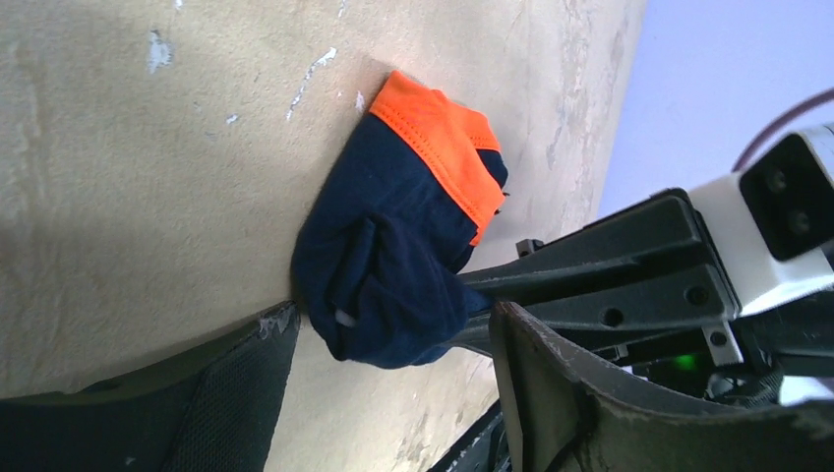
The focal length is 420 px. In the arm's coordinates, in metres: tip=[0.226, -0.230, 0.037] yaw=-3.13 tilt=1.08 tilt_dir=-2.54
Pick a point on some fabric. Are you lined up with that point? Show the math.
Fabric: pixel (409, 201)
Going straight down, the gripper lands at: (386, 306)
Error right in the picture ≈ 0.026 m
Error up in the picture ≈ 0.033 m
Picture right, in the arm's axes = (cos(yaw), sin(yaw)) = (cos(-3.13), sin(-3.13)) = (-1.000, -0.012)
Picture up, in the arm's axes = (-sin(yaw), cos(yaw)) = (0.012, -1.000)
Move = error right × picture right + error up × picture up = 0.026 × (-1.000, -0.012) + 0.033 × (0.012, -1.000) = (-0.026, -0.033) m
Goal = tip + move = (0.226, -0.230) + (-0.026, -0.033) = (0.200, -0.263) m
Distance to move = √((-0.026)² + (-0.033)²) = 0.042 m
Lined up (within 0.02 m)? 0.042 ≥ 0.02, so no
